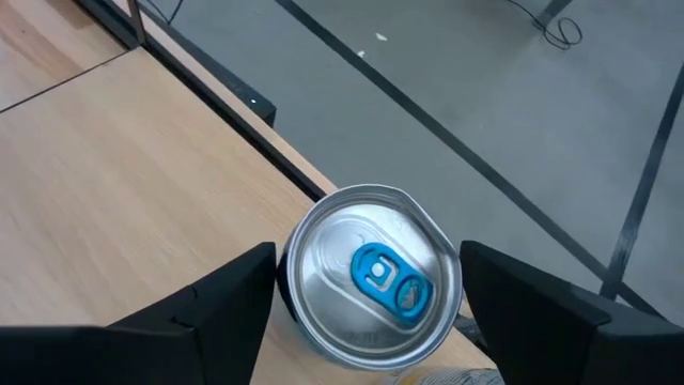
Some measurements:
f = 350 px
open gripper how much for the can at (x=369, y=266), in cm?
Answer:
Maybe 5.6 centimetres.
